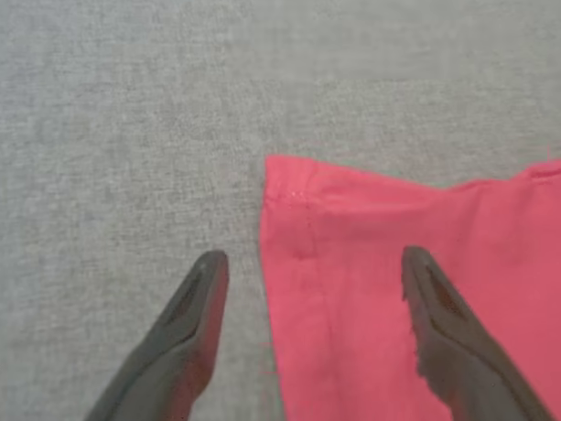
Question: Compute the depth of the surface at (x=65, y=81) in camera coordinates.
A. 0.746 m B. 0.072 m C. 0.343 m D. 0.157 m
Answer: D.

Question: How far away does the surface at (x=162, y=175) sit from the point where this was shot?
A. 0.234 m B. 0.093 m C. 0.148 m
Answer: C.

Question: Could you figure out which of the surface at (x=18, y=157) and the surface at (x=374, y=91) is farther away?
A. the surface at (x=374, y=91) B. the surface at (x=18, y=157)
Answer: A.

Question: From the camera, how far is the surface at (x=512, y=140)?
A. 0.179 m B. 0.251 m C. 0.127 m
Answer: A.

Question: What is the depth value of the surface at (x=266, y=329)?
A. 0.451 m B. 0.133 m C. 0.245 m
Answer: B.

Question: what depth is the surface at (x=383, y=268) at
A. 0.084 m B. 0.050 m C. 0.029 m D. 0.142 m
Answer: D.

